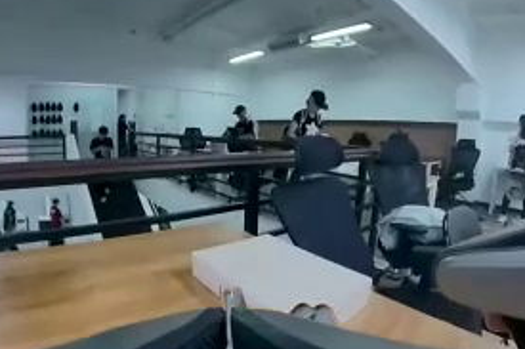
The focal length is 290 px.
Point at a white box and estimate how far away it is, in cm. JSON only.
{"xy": [275, 277], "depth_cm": 54.6}
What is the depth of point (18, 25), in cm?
453.1
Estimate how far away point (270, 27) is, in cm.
572.6
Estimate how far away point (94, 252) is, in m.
0.740
